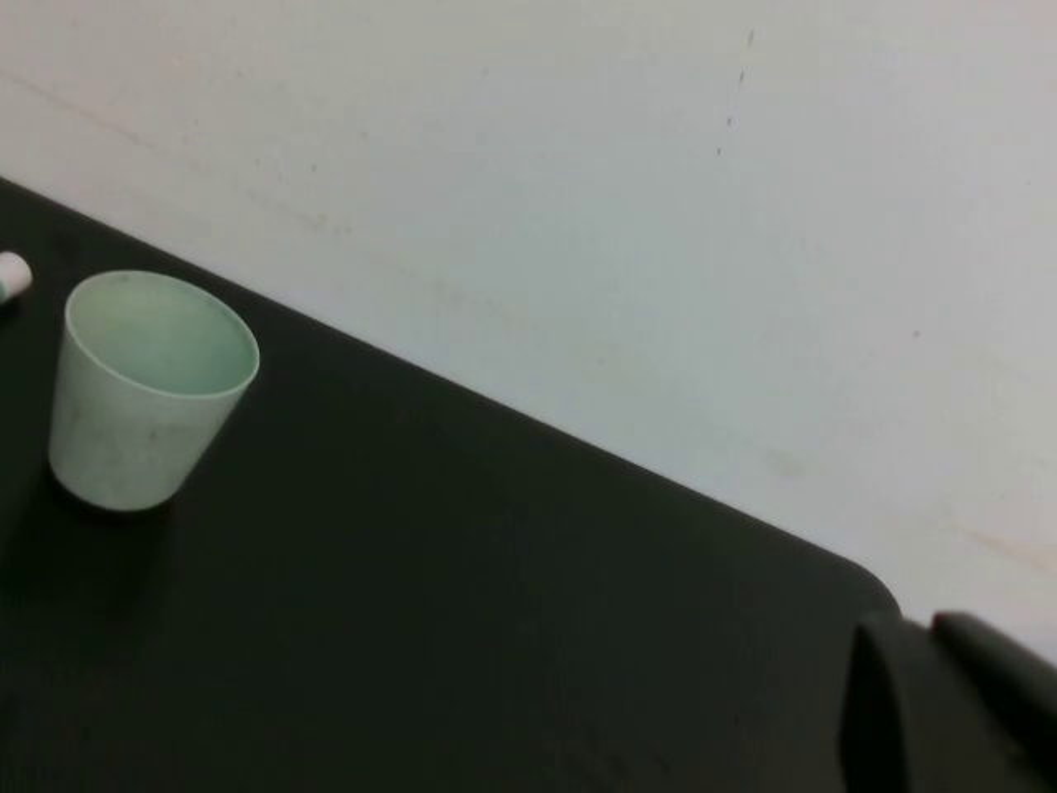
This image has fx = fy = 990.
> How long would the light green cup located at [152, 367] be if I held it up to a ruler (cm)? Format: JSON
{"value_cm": 10.4}
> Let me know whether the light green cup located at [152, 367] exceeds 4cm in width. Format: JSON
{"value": true}
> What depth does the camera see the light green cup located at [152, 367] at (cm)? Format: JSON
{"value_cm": 46.0}
